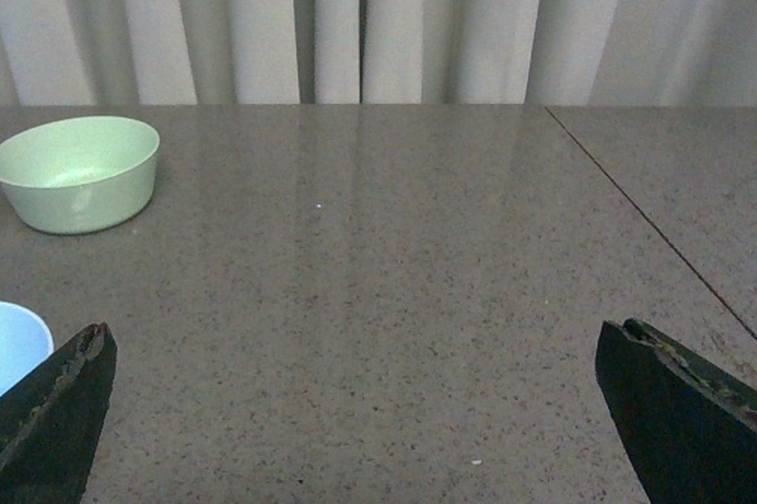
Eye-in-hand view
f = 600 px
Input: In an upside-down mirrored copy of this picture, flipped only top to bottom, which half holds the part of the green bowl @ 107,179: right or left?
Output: left
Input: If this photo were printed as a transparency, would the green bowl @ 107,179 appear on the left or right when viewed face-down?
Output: right
